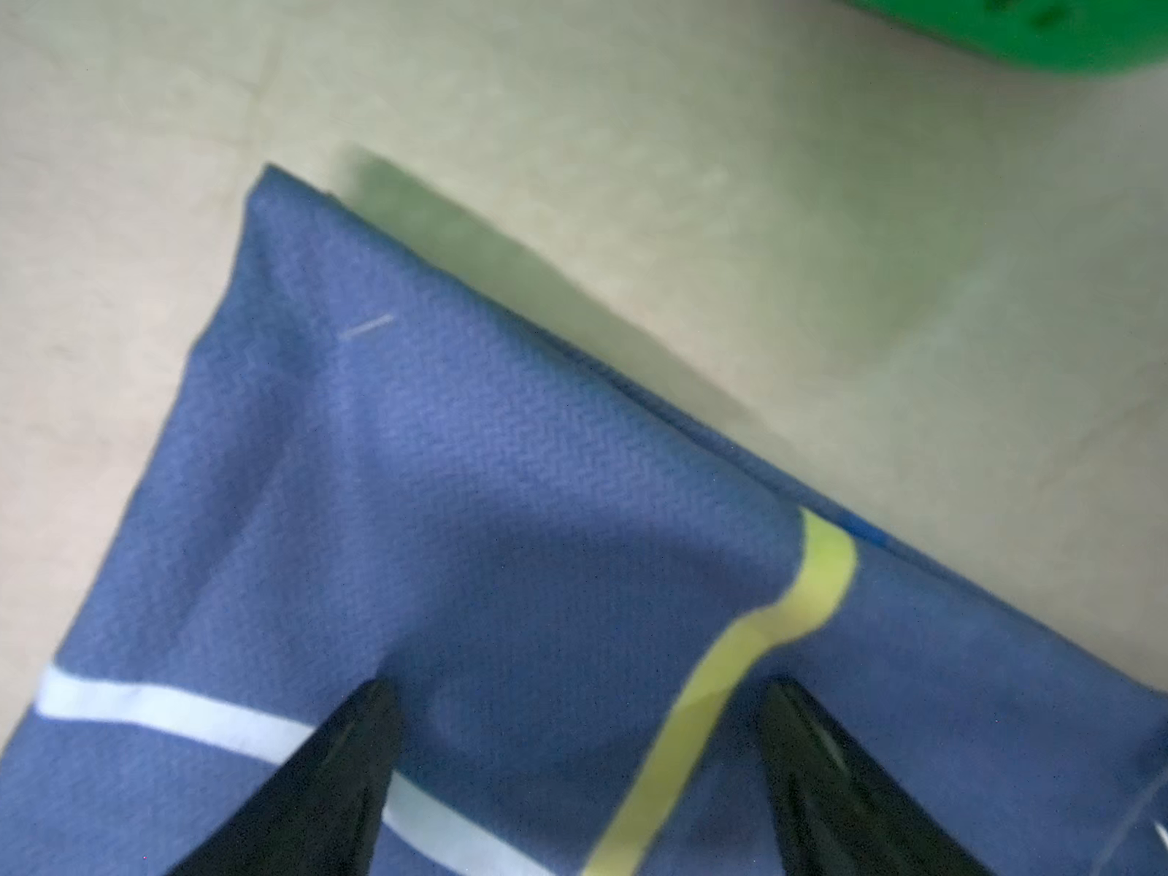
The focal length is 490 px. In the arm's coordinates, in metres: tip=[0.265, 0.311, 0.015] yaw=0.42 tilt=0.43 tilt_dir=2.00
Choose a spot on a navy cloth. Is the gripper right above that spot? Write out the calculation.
Navy cloth: at (423, 503)
Where the gripper would land: (581, 714)
Gap right in the picture: about -0.028 m
Gap up in the picture: about 0.040 m
Picture right, in the arm's axes = (cos(yaw), sin(yaw)) = (cos(0.42), sin(0.42)) = (0.913, 0.408)
Picture up, in the arm's axes = (-sin(yaw), cos(yaw)) = (-0.408, 0.913)
Move = gap right * picture right + gap up * picture up = -0.028 * (0.913, 0.408) + 0.040 * (-0.408, 0.913) = (-0.042, 0.025) m
New position = tip + move = (0.265, 0.311) + (-0.042, 0.025) = (0.223, 0.336) m
Distance to move = sqrt((-0.042)^2 + 0.025^2) = 0.049 m
Lined up (within 0.02 m)? 0.049 >= 0.02, so no
